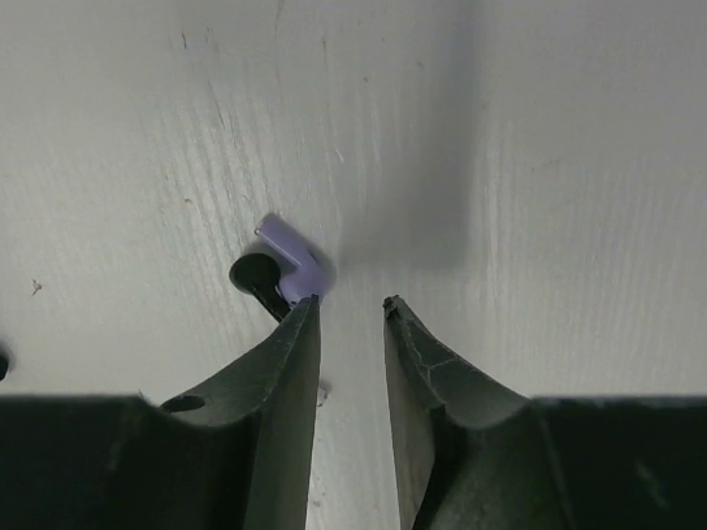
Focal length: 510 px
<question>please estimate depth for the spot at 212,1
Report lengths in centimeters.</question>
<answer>13.6cm.</answer>
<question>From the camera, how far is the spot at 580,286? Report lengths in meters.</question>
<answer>0.160m.</answer>
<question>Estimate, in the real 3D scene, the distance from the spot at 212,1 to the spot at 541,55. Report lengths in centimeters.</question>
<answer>9.1cm.</answer>
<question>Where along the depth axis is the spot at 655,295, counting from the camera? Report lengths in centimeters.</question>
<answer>15.9cm.</answer>
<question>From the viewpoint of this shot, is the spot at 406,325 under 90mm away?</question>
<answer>No.</answer>
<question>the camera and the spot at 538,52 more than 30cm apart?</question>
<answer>No.</answer>
